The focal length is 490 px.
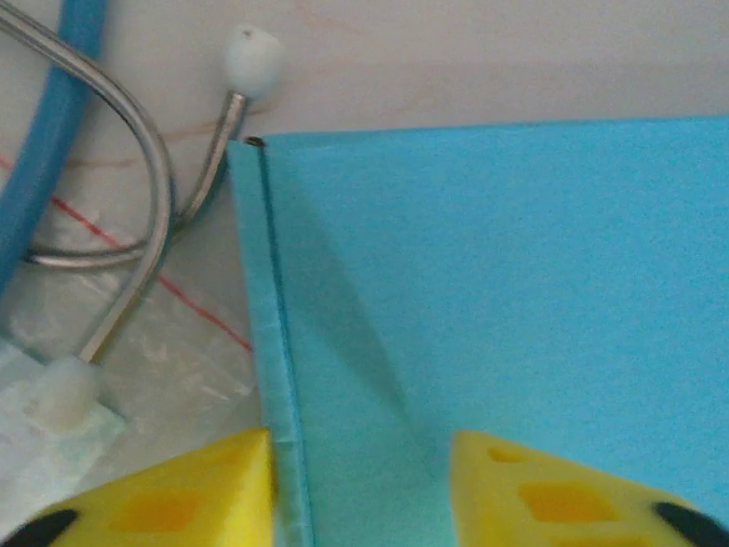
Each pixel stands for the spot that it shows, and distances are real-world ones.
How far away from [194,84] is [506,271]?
0.076 meters

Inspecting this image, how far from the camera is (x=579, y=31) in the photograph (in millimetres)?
131

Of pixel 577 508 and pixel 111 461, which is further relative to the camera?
pixel 111 461

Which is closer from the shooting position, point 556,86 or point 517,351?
point 517,351

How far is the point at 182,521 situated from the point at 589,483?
0.059 m

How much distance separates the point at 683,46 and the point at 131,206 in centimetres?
15.4

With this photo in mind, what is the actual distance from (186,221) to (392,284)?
0.046 meters

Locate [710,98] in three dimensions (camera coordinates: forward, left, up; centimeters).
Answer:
(14.5, -10.2, 5.2)

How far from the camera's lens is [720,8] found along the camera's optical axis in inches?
5.67

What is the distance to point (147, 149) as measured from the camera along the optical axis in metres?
0.101

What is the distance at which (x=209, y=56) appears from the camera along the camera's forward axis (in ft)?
0.342

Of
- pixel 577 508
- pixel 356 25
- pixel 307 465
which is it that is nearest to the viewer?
pixel 577 508

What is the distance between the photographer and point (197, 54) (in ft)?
0.339

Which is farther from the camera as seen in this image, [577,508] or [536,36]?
[536,36]

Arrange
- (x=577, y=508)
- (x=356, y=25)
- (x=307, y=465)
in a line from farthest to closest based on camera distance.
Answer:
(x=356, y=25)
(x=307, y=465)
(x=577, y=508)

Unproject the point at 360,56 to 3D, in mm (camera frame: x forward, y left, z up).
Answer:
(114, 1, 50)

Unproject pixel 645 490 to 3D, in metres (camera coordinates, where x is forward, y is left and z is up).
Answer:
(0.068, -0.039, -0.030)

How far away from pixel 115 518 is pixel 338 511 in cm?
4.6

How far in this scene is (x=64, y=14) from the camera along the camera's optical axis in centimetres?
9.3

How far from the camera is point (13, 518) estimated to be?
9.8cm

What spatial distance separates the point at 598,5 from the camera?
5.19 inches

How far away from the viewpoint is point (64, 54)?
0.094 m

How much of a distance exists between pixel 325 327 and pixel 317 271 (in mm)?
10
